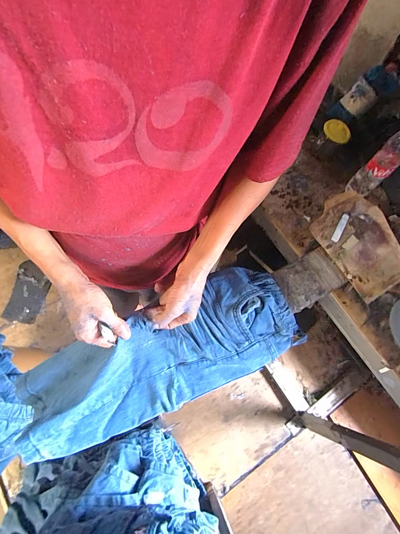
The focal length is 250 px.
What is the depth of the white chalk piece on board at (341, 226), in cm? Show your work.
Opposite edges: (347, 213), (333, 242)
Real size ~ 7.3 cm
Size in the image = sqrt((347 - 333)**2 + (242 - 213)**2) = 32 px
Distance = focal length * real size / size in the image = 250 * 7.3 / 32 = 57.0 cm
